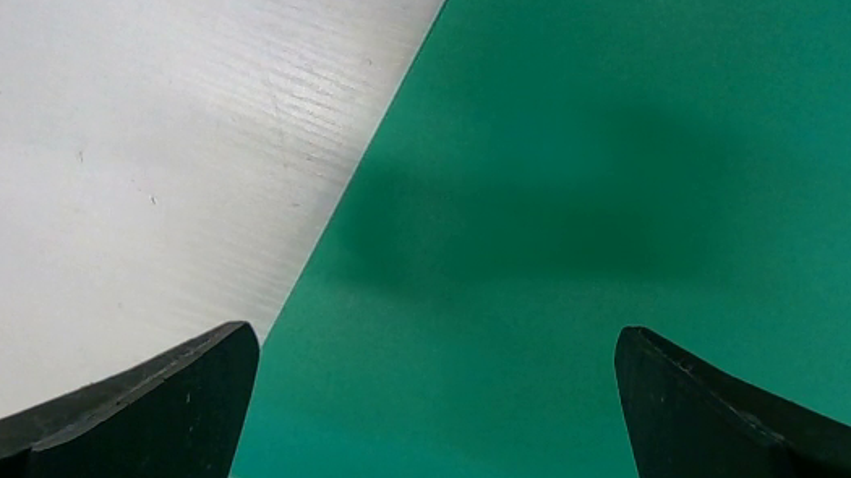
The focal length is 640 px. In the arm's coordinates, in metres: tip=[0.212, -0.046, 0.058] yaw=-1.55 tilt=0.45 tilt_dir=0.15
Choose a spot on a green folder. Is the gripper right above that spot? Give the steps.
Green folder: pixel (686, 112)
Spot straight below the gripper: (450, 257)
Offset right in the image ~ 0.063 m
Offset up in the image ~ 0.044 m
Image right, in the arm's axes = (cos(yaw), sin(yaw)) = (cos(-1.55), sin(-1.55)) = (0.021, -1.000)
Image up, in the arm's axes = (-sin(yaw), cos(yaw)) = (1.000, 0.021)
Move = offset right * image right + offset up * image up = 0.063 * (0.021, -1.000) + 0.044 * (1.000, 0.021) = (0.045, -0.062) m
Target = tip + move = (0.212, -0.046) + (0.045, -0.062) = (0.257, -0.108) m
Length of the move = sqrt(0.045**2 + (-0.062)**2) = 0.077 m
Lined up (within 0.02 m)? 0.077 >= 0.02, so no
